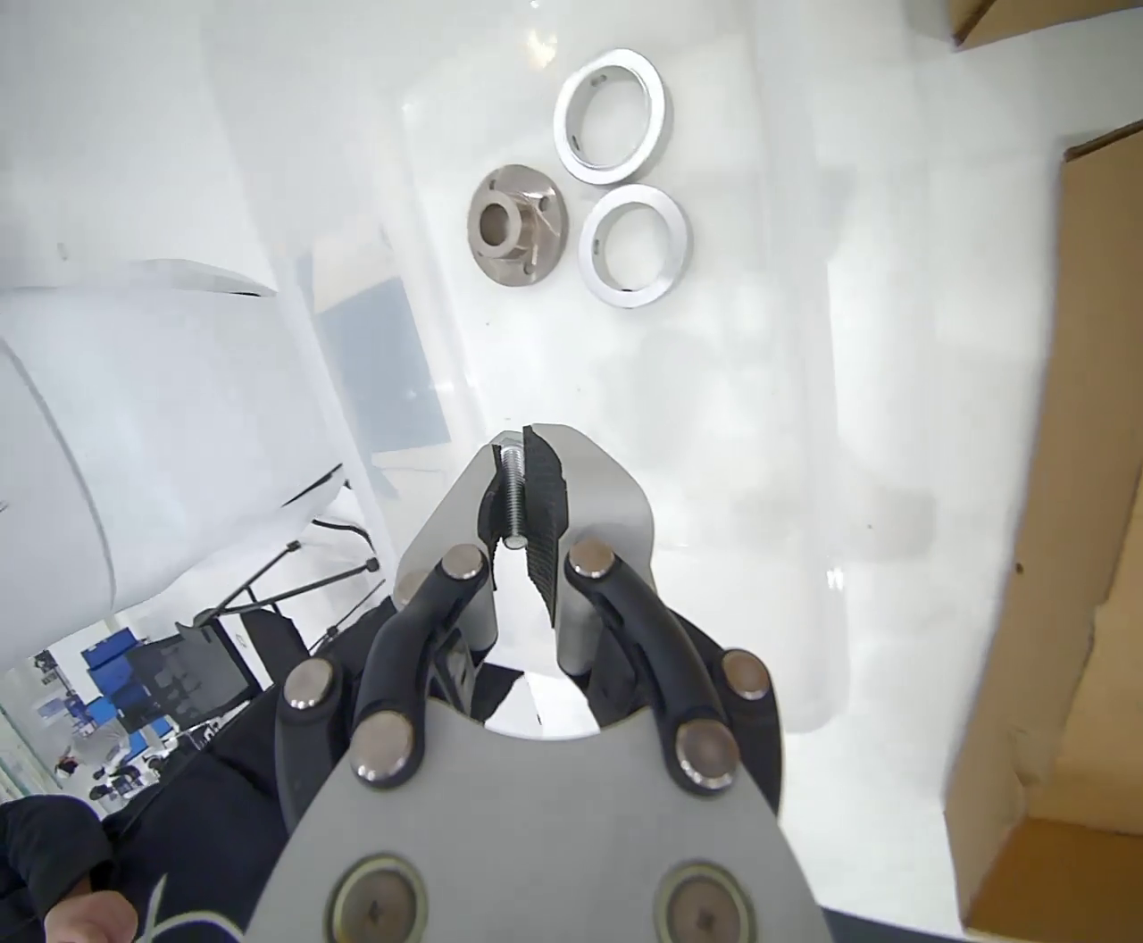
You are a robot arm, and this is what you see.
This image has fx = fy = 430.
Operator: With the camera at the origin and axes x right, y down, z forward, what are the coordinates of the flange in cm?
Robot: (-1.5, -10.7, 19.3)
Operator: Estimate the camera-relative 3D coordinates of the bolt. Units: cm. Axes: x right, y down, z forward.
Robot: (-1.2, 1.3, 12.4)
